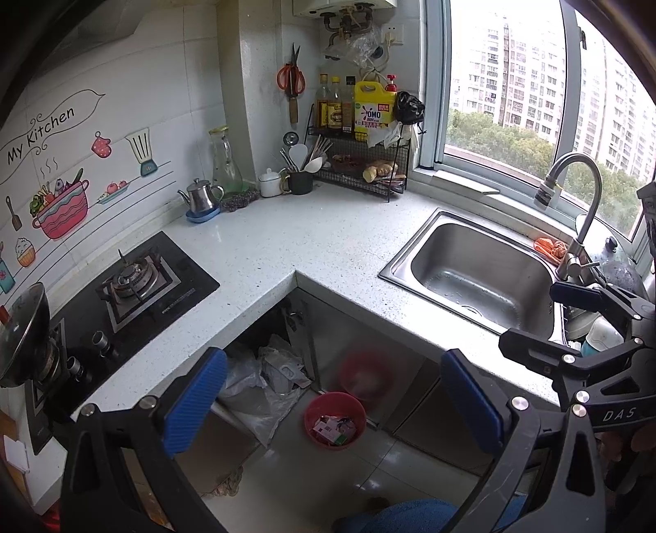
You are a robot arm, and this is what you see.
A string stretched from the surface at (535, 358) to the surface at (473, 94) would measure 90.7 centimeters.
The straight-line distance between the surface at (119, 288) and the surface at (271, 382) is 69.1 centimeters.
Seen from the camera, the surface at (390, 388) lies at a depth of 62.8 centimeters.
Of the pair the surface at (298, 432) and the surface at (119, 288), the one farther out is the surface at (298, 432).
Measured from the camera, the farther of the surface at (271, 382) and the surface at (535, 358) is the surface at (271, 382).
